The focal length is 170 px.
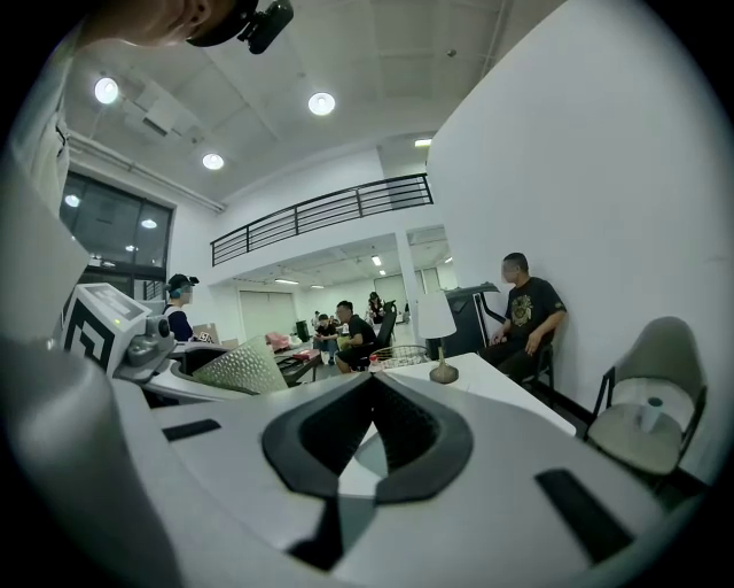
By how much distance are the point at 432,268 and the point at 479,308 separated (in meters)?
6.850

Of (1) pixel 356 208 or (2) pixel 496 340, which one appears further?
(1) pixel 356 208

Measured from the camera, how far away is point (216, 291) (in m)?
4.294

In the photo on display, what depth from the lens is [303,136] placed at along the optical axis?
11.281 feet

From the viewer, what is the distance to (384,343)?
7.143ft

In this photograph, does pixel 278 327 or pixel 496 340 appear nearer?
pixel 496 340

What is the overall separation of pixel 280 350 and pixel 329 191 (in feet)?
20.326

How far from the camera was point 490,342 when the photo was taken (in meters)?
1.435

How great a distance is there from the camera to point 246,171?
3799mm

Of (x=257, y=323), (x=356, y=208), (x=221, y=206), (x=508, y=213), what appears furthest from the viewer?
(x=257, y=323)

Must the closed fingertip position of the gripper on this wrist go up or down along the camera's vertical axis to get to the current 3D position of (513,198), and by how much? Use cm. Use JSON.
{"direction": "up", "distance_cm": 88.9}

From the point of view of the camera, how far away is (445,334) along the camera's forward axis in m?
0.636

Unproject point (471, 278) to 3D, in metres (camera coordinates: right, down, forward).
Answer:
(1.527, -0.199, 2.397)

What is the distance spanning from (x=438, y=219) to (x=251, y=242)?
15.021ft

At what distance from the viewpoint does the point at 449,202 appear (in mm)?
2616

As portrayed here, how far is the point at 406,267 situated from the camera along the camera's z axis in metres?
3.255

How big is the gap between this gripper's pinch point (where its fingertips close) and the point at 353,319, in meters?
2.103

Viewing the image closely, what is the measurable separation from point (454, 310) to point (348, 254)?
10.932 feet

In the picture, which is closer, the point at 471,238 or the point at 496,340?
the point at 496,340

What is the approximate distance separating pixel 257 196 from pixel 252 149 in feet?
4.469

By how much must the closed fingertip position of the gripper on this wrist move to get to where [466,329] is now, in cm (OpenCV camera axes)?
(91.0, 30.0, 139.5)

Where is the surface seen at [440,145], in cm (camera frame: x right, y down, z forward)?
(113.0, -235.5, 218.6)

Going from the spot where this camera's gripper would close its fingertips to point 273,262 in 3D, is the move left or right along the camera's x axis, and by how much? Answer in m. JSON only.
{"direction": "left", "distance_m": 2.246}

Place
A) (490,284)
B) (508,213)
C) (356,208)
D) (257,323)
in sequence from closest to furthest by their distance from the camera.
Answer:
(508,213) < (490,284) < (356,208) < (257,323)

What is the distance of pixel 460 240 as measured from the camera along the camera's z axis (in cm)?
253.3

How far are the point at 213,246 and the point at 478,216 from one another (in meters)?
6.676

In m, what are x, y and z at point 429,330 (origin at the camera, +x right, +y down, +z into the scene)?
(0.234, 0.153, 0.662)
